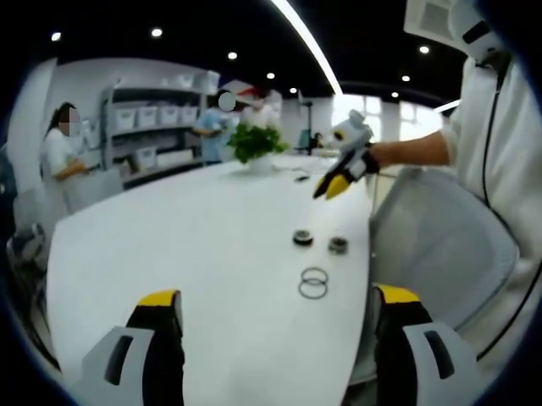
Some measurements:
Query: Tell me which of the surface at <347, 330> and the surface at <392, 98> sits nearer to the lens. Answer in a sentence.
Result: Of the surface at <392, 98> and the surface at <347, 330>, the one nearer the lens is the surface at <347, 330>.
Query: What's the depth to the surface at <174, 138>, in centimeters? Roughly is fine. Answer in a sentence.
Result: The camera is separated from the surface at <174, 138> by 252 cm.
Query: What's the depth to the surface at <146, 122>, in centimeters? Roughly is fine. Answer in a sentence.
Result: The surface at <146, 122> is at a depth of 160 cm.
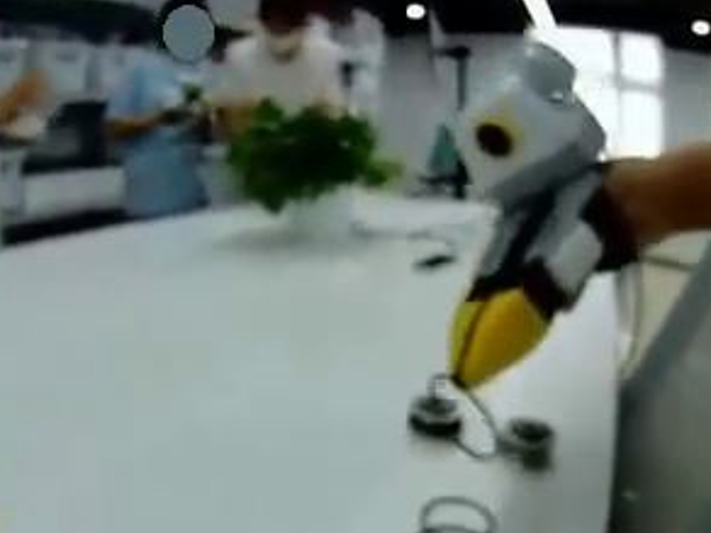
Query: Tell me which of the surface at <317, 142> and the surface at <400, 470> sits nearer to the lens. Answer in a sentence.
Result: Of the surface at <400, 470> and the surface at <317, 142>, the one nearer the lens is the surface at <400, 470>.
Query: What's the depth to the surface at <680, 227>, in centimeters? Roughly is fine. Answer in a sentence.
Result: The camera is separated from the surface at <680, 227> by 29 cm.
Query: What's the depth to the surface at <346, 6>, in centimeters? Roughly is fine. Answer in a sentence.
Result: The surface at <346, 6> is at a depth of 465 cm.
